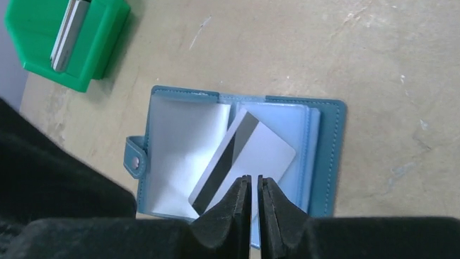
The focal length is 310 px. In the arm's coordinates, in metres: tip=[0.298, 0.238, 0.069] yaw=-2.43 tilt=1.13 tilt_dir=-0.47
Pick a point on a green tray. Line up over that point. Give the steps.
Green tray: pixel (29, 27)
Where the gripper would land: (311, 170)
Gap right in the image ~ -0.386 m
Gap up in the image ~ 0.190 m
Image right, in the arm's axes = (cos(yaw), sin(yaw)) = (cos(-2.43), sin(-2.43)) = (-0.757, -0.653)
Image up, in the arm's axes = (-sin(yaw), cos(yaw)) = (0.653, -0.757)
Move = gap right * image right + gap up * image up = -0.386 * (-0.757, -0.653) + 0.190 * (0.653, -0.757) = (0.416, 0.108) m
Goal = tip + move = (0.298, 0.238) + (0.416, 0.108) = (0.714, 0.346) m
Distance to move = sqrt(0.416**2 + 0.108**2) = 0.430 m
Lined up before moving (within 0.02 m)? 0.430 >= 0.02, so no
